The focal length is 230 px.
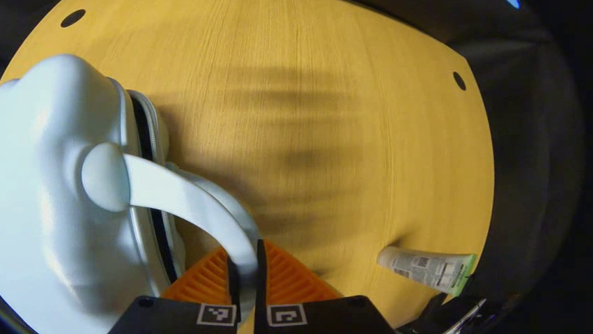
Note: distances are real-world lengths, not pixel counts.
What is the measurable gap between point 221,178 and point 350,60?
212 millimetres

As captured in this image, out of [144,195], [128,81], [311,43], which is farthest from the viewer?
[311,43]

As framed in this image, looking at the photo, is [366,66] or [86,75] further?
[366,66]

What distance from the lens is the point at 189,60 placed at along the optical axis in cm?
17.8

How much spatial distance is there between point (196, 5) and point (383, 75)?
0.254 metres

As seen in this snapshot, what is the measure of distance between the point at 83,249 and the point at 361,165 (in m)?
0.238

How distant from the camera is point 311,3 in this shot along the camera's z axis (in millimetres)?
226

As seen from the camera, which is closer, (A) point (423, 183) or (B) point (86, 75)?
(B) point (86, 75)

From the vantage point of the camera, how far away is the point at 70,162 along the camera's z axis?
0.052 metres

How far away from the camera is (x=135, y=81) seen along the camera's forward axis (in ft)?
0.524

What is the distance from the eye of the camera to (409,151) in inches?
10.07

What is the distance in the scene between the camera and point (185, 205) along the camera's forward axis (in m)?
0.084

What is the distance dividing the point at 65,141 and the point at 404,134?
30.5cm

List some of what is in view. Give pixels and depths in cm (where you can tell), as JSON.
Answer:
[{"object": "wooden table", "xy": [307, 109], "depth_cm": 21.4}, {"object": "skin care tube", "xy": [426, 268]}]

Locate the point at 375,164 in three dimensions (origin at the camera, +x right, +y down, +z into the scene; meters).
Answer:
(0.089, -0.002, 0.237)

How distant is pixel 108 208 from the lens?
0.220 ft

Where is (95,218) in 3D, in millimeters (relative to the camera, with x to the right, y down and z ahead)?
(-81, 27, 62)

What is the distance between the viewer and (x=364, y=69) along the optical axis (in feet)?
0.789
